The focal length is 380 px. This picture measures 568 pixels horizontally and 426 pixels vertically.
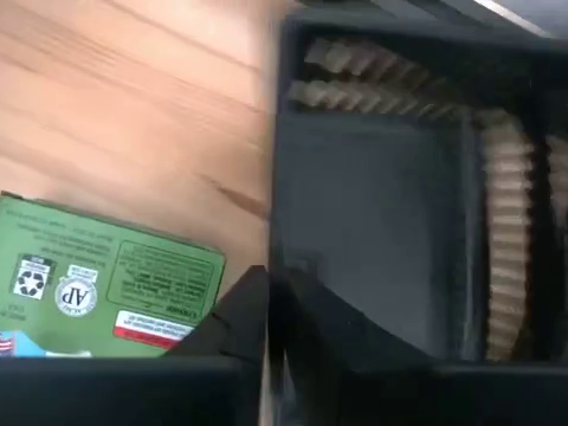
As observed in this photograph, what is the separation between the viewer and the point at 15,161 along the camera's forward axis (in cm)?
12.8

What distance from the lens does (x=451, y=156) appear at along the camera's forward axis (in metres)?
0.17

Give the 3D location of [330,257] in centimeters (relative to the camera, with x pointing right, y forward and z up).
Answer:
(1.8, 15.5, -1.8)

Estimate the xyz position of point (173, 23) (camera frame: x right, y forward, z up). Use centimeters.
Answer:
(-4.2, 14.2, 7.2)

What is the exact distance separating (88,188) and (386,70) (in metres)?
0.12

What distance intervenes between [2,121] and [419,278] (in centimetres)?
17.2

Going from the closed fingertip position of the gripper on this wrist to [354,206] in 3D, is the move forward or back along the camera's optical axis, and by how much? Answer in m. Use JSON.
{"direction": "forward", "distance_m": 0.049}

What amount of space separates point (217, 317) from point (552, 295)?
0.15 meters

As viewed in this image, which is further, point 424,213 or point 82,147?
point 424,213

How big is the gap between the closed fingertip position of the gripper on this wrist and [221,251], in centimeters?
4.3

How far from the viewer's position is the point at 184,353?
2.24 inches

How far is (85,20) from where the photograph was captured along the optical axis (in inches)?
5.29

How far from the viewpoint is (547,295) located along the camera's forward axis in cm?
16.7

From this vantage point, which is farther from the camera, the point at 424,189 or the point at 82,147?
the point at 424,189

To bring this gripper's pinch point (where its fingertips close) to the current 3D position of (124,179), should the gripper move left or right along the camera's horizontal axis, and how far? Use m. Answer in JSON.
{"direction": "left", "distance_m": 0.058}

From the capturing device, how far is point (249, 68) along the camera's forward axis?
148mm

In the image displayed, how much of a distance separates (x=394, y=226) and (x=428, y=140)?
0.04 meters

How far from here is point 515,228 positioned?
172mm

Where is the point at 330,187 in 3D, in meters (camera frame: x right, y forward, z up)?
(0.018, 0.156, 0.010)

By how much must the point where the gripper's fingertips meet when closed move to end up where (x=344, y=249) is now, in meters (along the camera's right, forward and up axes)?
(0.025, 0.047, 0.005)

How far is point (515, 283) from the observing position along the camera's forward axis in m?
0.17

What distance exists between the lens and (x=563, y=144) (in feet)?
0.55

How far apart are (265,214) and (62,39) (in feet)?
0.33

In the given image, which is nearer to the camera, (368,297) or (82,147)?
(82,147)

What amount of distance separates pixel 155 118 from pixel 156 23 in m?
0.04
